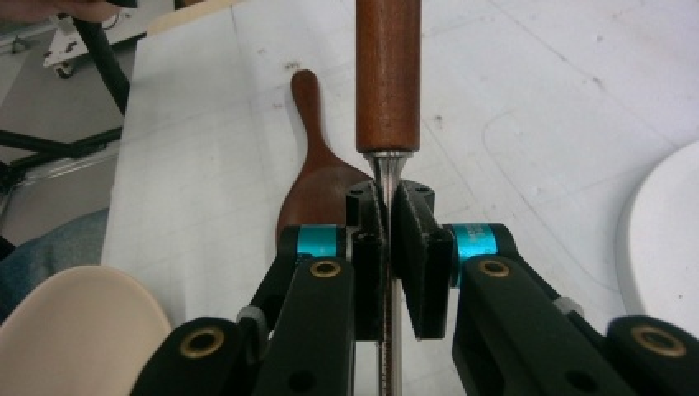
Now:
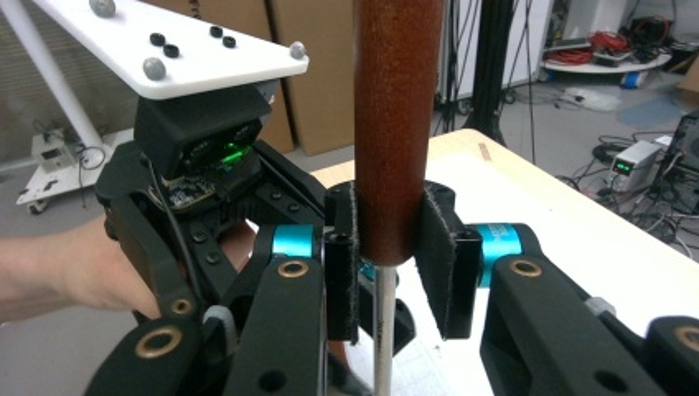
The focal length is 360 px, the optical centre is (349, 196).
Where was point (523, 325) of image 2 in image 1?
on the gripper
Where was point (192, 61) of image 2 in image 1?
out of view
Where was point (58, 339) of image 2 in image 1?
[102, 188]
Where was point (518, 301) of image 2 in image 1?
on the gripper
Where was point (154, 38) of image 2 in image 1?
out of view
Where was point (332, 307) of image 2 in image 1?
on the gripper
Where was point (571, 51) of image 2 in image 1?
out of view
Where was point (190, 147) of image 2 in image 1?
out of view
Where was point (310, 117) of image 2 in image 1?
out of view
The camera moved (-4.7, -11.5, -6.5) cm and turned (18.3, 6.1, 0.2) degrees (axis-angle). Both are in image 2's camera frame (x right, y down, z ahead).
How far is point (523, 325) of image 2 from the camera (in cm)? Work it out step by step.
Match in image 1: it moves with the camera, so can't triangulate
Depth ~ 5.5 cm
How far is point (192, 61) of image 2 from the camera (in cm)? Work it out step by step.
Match in image 1: out of view, so can't triangulate
Depth ~ 10.8 cm
